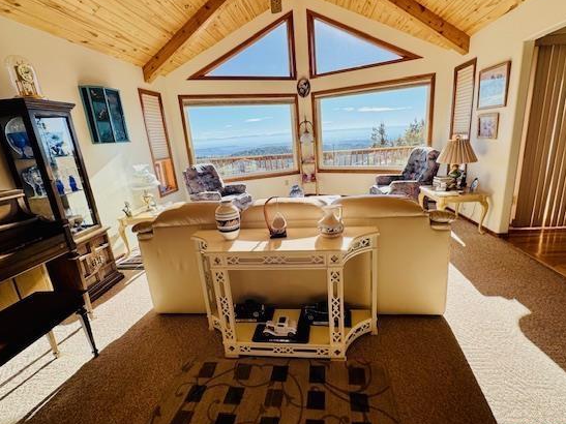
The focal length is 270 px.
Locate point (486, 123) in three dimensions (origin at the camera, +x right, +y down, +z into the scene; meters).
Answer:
(2.63, -1.14, 3.36)

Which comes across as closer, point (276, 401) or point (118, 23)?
point (276, 401)

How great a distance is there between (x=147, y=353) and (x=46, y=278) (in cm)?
118

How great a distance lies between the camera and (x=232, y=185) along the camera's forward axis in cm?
475

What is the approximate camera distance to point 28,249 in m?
1.81

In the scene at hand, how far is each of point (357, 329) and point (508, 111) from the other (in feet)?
9.93

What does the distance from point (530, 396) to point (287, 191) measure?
16.4 ft

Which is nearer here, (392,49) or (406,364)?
(406,364)

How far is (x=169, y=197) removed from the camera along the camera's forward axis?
486 centimetres

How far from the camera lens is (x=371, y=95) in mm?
5109

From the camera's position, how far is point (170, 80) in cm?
495

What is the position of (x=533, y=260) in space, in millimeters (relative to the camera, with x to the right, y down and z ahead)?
(2575, 490, 2692)

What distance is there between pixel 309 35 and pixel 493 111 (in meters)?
3.50

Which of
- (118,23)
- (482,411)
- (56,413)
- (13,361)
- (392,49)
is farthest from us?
(392,49)

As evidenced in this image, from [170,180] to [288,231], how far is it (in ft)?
12.5

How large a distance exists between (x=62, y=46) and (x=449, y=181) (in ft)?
15.4

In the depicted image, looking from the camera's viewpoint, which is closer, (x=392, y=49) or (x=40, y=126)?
(x=40, y=126)

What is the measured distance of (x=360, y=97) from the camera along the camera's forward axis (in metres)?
5.20

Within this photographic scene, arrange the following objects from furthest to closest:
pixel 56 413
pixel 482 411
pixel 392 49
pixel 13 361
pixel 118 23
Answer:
1. pixel 392 49
2. pixel 118 23
3. pixel 13 361
4. pixel 56 413
5. pixel 482 411

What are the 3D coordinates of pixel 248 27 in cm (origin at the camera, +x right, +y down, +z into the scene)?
(-62, -343, 503)

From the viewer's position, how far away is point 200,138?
5.51m

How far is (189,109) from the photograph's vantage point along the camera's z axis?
17.2ft

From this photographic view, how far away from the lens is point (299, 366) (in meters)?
1.74
